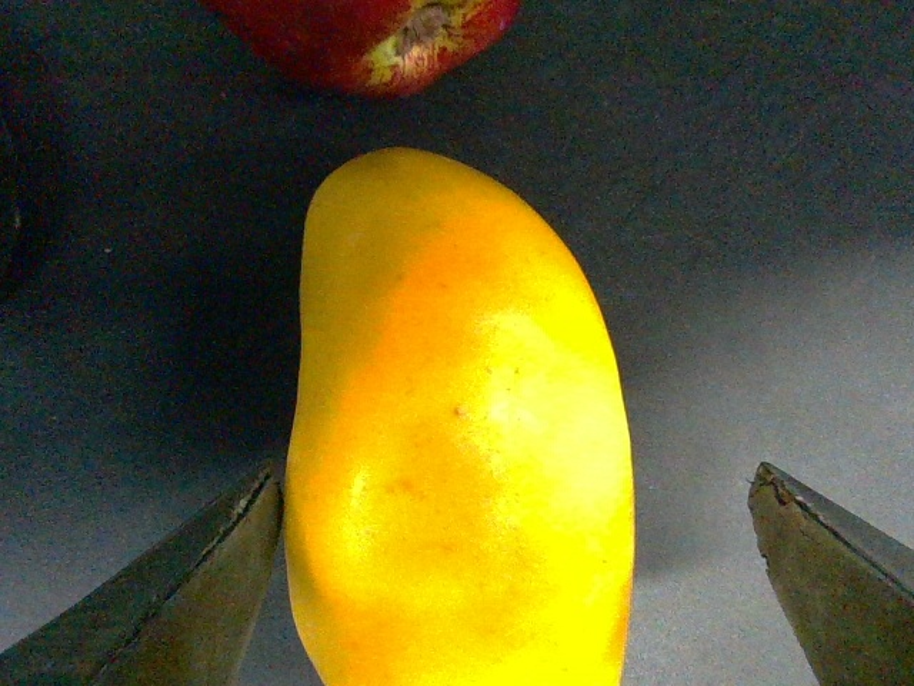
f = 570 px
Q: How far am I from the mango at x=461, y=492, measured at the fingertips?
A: 0.020 metres.
